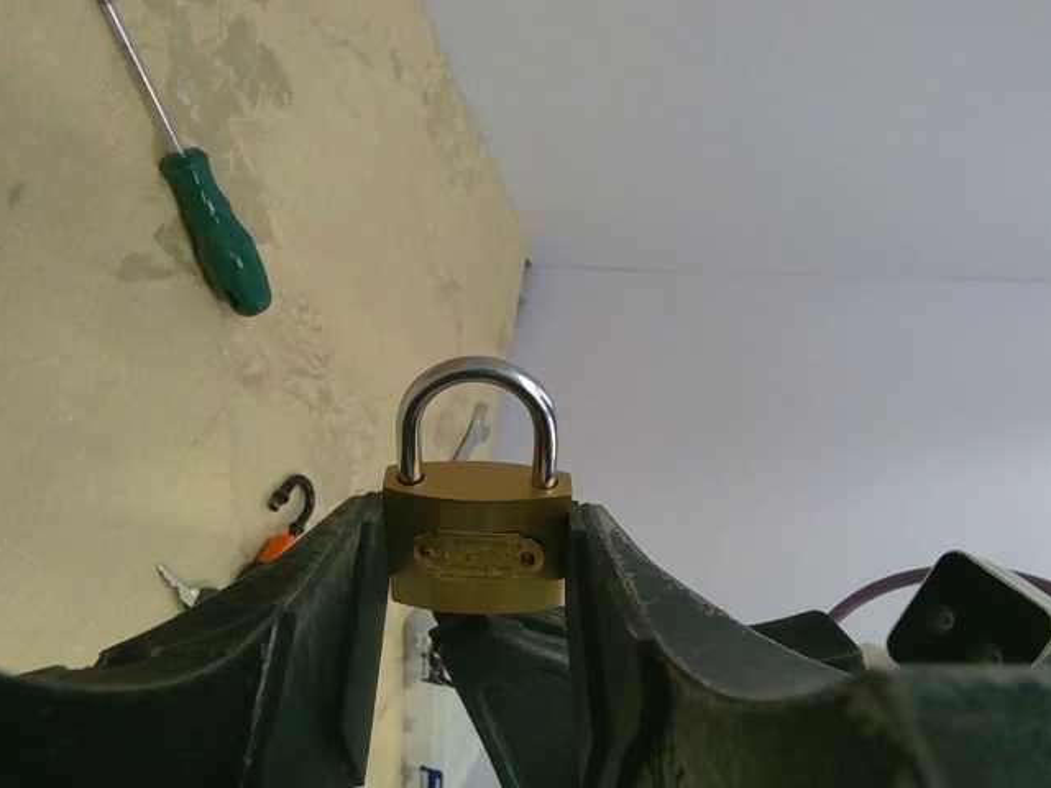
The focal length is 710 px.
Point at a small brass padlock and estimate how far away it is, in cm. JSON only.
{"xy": [473, 513], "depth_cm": 13.1}
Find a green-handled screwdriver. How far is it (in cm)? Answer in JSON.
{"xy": [227, 253], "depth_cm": 35.1}
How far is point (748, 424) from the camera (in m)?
0.847
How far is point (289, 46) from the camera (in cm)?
41.5
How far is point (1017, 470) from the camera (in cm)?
75.8
